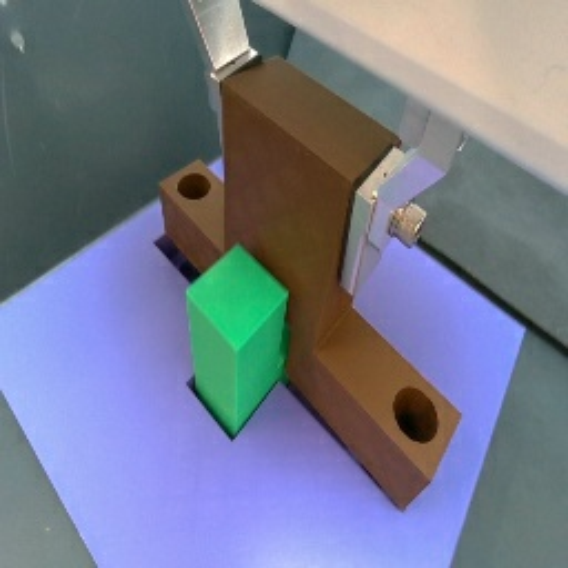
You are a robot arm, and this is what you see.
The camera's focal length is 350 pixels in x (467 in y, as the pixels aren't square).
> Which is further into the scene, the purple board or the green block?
purple board
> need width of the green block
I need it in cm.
3.9
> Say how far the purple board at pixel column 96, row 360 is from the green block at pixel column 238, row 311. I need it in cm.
9.0
